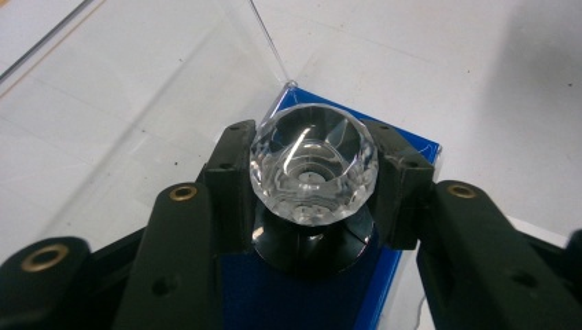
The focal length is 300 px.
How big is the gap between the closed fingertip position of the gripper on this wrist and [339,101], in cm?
7.9

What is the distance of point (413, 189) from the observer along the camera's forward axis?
7.8 centimetres

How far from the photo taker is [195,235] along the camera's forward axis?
0.062 meters

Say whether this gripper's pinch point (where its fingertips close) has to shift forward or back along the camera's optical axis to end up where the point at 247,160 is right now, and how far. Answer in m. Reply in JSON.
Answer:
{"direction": "back", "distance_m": 0.020}

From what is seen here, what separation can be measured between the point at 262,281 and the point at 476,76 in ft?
0.565

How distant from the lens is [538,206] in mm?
149

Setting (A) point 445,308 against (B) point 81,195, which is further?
(B) point 81,195

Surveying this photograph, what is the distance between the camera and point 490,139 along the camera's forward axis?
0.164 metres

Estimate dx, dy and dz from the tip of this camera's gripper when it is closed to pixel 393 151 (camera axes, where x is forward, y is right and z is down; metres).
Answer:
(-0.022, 0.025, 0.001)

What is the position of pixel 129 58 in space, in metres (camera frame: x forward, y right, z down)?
(0.191, -0.104, -0.069)

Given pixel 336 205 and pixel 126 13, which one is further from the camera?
pixel 126 13

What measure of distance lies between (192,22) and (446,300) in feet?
0.699

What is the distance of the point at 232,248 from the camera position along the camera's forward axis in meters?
0.086

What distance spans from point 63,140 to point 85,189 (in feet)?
0.116

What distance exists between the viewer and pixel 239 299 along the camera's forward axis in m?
0.121

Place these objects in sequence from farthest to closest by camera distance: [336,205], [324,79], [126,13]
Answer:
[126,13], [324,79], [336,205]

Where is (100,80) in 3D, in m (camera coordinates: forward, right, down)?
(0.184, -0.119, -0.053)

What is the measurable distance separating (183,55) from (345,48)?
0.342ft

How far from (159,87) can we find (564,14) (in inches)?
10.65

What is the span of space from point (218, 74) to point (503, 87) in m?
0.173

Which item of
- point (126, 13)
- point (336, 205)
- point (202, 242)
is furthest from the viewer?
point (126, 13)

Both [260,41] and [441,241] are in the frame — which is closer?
[441,241]

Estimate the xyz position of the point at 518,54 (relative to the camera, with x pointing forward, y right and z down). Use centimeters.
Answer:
(18.8, 14.4, -7.1)

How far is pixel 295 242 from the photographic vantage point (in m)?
0.104

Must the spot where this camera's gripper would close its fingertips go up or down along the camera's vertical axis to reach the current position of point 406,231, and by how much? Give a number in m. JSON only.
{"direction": "down", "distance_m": 0.023}

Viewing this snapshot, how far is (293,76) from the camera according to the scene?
18.3 cm

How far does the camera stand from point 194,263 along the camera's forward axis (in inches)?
2.17
